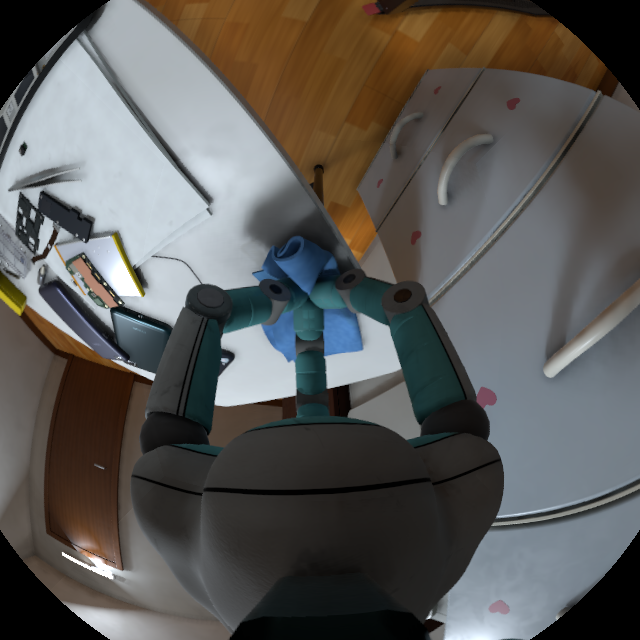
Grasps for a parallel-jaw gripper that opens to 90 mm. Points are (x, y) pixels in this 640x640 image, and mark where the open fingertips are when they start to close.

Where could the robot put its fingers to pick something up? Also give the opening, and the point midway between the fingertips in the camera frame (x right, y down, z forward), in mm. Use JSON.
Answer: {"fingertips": [[37, 161], [45, 197]], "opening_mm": 29, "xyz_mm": [-185, -93, 46]}

